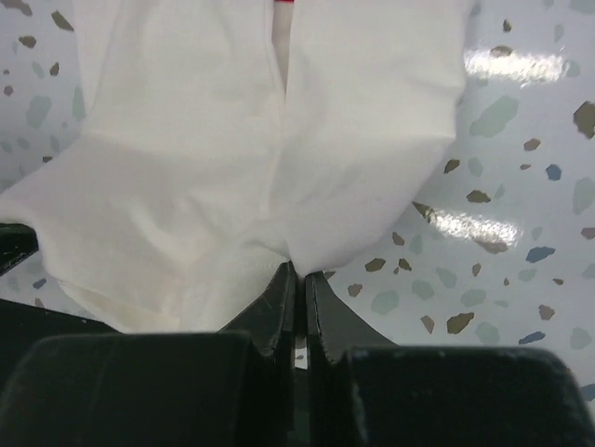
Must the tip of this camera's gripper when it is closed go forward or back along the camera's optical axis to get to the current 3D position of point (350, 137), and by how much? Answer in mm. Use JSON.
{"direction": "forward", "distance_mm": 57}

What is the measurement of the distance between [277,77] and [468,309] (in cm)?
18.8

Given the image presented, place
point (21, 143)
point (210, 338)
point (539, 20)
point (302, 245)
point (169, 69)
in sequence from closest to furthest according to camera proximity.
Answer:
point (210, 338) → point (302, 245) → point (539, 20) → point (169, 69) → point (21, 143)

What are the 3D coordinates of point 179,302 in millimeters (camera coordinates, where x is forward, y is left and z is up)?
(198, 68, -39)

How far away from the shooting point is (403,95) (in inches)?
7.79

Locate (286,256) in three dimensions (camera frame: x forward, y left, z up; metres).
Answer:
(0.147, 0.007, -0.011)

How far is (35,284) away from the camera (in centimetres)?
30.6

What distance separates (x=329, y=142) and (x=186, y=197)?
0.093 meters

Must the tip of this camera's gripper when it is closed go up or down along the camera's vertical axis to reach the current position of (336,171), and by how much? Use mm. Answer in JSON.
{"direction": "up", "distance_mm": 50}

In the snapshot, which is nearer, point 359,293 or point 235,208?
point 235,208

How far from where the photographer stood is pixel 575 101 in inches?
7.63

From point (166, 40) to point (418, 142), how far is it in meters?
0.165

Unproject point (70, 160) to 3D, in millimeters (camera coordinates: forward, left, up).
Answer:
(214, 139, 41)

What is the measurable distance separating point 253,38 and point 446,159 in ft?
0.430

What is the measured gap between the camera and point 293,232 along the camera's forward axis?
0.506 ft

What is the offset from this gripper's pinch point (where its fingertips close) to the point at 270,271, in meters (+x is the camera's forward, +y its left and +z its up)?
(0.001, 0.013, 0.001)

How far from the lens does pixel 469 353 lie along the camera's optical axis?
33mm

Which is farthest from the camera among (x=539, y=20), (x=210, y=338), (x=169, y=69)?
(x=169, y=69)

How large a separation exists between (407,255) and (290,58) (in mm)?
139

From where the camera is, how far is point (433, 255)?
23.2 cm

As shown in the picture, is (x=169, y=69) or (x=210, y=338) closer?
(x=210, y=338)

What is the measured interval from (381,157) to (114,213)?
14.8cm

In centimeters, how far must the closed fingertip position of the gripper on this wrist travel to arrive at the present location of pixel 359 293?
11.1

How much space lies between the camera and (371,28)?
0.197 metres

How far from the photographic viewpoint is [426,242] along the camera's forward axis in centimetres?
23.1

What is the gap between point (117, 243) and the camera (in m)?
0.194

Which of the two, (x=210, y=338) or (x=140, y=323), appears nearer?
(x=210, y=338)
